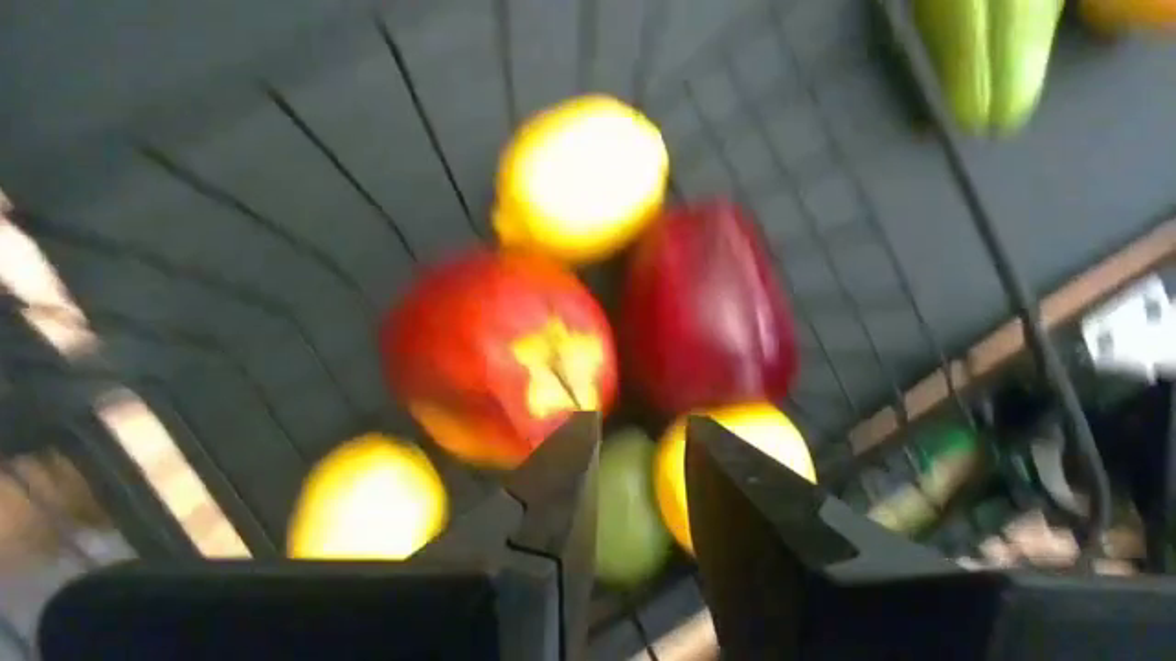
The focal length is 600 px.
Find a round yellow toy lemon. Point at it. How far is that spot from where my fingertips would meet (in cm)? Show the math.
Where the fingertips would meet: at (649, 436), depth: about 10.9 cm
Round yellow toy lemon: at (373, 502), depth: about 21.0 cm
Ahead = object depth - fingertip depth = 21.0 - 10.9 = 10.1 cm
Right of the fingertips: about -8.8 cm
Down from the fingertips: about 4.1 cm
Straight-line distance = sqrt(ahead^2 + right^2 + down^2) = sqrt(10.1^2 + (-8.8)^2 + 4.1^2) = 14.0 cm
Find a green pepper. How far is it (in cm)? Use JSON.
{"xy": [985, 35], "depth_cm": 23.8}
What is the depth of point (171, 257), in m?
0.238
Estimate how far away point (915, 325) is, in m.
0.294
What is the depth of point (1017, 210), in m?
0.299
